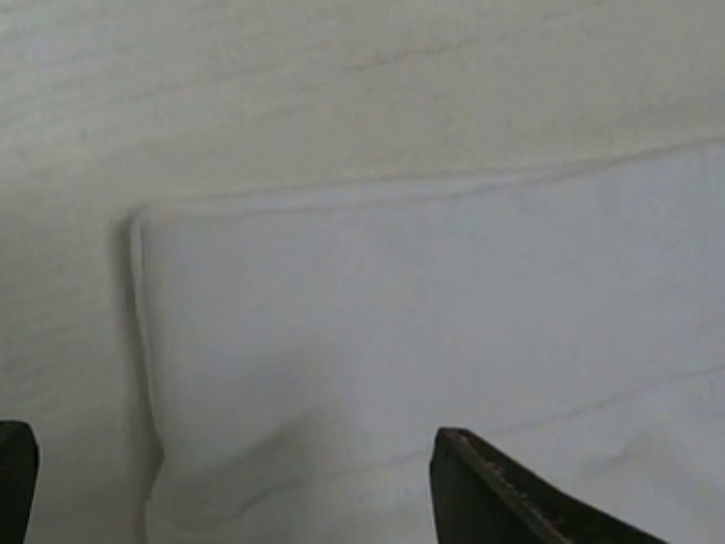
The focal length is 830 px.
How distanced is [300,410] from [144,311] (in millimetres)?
46

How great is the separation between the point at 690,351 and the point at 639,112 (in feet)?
0.27

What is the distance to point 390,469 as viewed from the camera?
0.688 feet

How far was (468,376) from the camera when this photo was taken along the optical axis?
0.22 metres

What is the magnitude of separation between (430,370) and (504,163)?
55 millimetres

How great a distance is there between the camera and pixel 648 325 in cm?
26.1

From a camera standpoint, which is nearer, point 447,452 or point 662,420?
point 447,452

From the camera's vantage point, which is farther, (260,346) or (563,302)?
(563,302)

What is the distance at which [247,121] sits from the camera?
0.17 m

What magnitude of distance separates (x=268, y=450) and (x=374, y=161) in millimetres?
70

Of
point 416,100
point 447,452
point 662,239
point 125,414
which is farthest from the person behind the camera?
point 662,239

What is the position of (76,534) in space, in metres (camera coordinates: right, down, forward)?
(-0.059, 0.054, 0.162)

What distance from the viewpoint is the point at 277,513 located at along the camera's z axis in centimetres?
19.1

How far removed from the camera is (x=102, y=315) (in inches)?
6.27

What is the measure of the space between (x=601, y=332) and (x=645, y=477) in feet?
0.19

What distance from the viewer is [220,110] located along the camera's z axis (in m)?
0.17

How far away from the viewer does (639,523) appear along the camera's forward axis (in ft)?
0.91

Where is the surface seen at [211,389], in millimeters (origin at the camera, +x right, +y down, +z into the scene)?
(-33, 25, 176)

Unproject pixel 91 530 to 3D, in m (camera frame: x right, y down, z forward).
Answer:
(-0.056, 0.054, 0.164)

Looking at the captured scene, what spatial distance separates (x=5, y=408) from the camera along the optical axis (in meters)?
0.15

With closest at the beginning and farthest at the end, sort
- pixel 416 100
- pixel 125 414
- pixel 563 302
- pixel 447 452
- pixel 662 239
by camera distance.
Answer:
pixel 447 452 → pixel 125 414 → pixel 416 100 → pixel 563 302 → pixel 662 239

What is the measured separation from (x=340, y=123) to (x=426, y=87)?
0.03 meters
